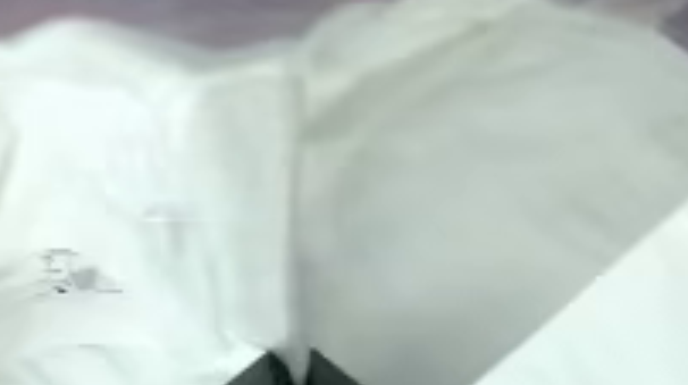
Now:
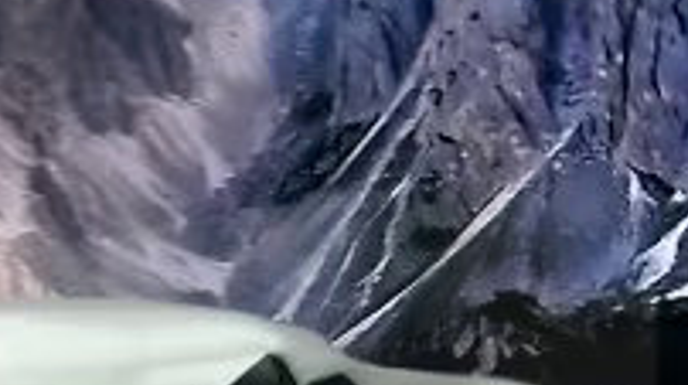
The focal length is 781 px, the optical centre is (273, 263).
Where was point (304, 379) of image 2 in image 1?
on the gripper
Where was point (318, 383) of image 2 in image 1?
on the gripper
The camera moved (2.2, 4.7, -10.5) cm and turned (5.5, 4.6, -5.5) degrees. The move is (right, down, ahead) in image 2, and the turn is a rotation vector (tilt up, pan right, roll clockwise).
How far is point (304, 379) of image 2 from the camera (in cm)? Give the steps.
Same point in image 1: it moves with the camera, so can't triangulate
Estimated depth: about 14.7 cm
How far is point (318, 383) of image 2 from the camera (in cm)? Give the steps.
Same point in image 1: it moves with the camera, so can't triangulate
Estimated depth: about 14.3 cm
